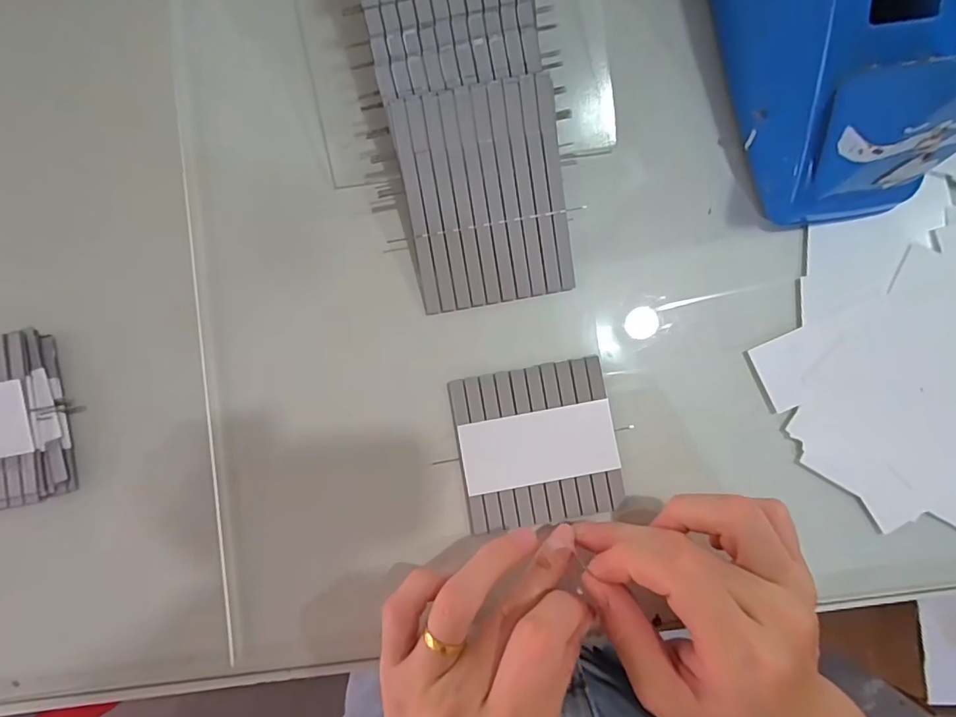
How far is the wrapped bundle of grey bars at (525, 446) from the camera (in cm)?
26.3
